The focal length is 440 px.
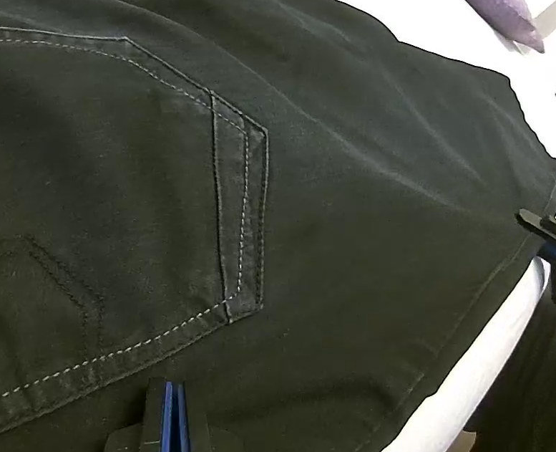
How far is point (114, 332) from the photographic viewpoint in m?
0.124

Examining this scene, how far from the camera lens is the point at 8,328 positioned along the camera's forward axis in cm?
10.5

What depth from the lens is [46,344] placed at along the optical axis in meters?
0.109

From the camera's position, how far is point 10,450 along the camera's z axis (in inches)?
3.51

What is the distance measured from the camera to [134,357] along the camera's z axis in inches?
4.86

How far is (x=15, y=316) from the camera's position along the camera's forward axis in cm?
10.7
